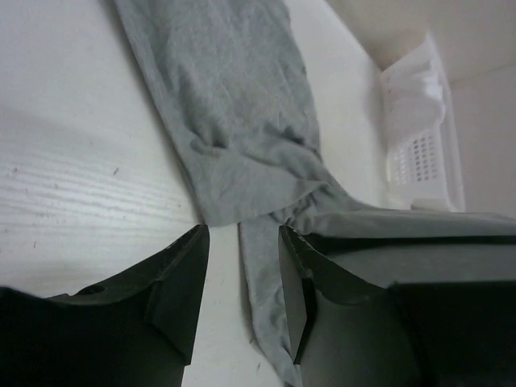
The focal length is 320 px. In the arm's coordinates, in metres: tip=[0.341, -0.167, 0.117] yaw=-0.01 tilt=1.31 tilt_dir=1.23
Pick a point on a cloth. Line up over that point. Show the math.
Cloth: at (221, 62)
Where the gripper would land: (134, 248)
Error right in the picture: about 0.064 m
Error up in the picture: about 0.180 m
Picture right, in the arm's axes = (cos(yaw), sin(yaw)) = (cos(-0.01), sin(-0.01)) = (1.000, -0.010)
Picture up, in the arm's axes = (-sin(yaw), cos(yaw)) = (0.010, 1.000)
Move = error right * picture right + error up * picture up = 0.064 * (1.000, -0.010) + 0.180 * (0.010, 1.000) = (0.066, 0.179) m
Target = tip + move = (0.341, -0.167) + (0.066, 0.179) = (0.407, 0.012) m
Distance to move = sqrt(0.066^2 + 0.179^2) = 0.191 m
Lined up before moving (within 0.02 m)? 0.191 >= 0.02, so no
